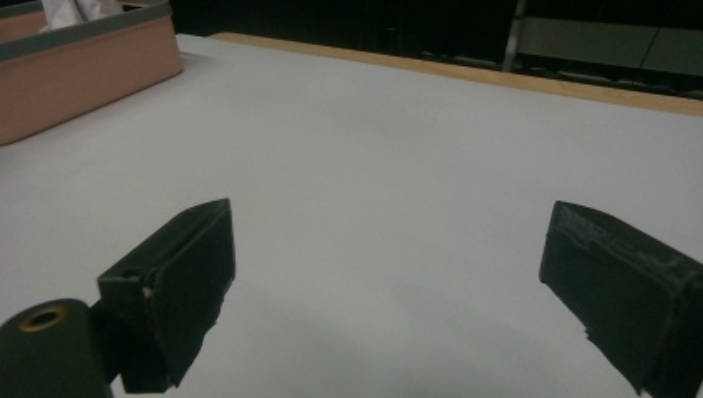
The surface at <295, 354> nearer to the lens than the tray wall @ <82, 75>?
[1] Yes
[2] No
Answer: 1
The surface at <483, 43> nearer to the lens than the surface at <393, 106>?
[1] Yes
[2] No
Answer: 2
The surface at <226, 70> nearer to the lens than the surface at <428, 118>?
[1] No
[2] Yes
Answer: 1
